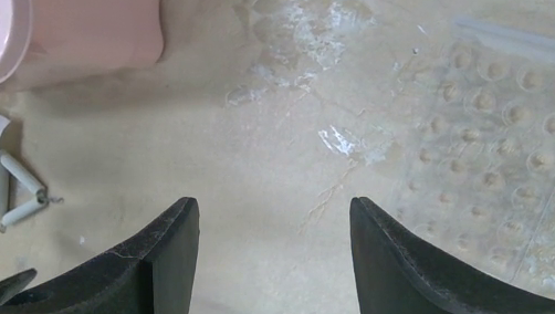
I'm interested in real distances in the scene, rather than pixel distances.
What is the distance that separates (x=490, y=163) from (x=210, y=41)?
0.202 m

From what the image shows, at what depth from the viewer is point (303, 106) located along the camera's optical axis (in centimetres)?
31.5

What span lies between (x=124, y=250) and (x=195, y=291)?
10.83 inches

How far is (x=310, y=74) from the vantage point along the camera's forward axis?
31.2cm

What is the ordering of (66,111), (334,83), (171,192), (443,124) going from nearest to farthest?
(443,124), (334,83), (171,192), (66,111)

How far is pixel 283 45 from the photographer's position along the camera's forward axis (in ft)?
1.047

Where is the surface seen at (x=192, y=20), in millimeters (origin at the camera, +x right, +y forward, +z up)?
(-61, 348, 99)

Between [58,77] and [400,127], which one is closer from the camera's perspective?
[400,127]

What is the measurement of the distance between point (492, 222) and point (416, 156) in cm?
5.6

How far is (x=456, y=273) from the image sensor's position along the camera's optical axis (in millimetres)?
87

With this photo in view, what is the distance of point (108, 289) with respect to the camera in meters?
0.078

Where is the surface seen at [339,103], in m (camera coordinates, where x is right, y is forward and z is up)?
(0.040, 0.305, 0.034)

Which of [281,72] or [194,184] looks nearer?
[281,72]

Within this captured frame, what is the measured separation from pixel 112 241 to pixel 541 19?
341 millimetres

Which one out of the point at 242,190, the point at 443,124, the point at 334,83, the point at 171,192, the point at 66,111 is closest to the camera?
the point at 443,124

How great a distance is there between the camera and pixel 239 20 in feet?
1.088

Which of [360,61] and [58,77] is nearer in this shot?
[360,61]

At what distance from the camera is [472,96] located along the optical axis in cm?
27.1

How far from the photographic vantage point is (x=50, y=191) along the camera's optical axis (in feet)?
1.384

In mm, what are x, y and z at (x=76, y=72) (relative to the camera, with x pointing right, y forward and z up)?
(-138, 328, 58)

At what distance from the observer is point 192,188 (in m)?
0.356

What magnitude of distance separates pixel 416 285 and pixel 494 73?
0.720 feet

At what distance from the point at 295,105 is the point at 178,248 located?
0.696 ft
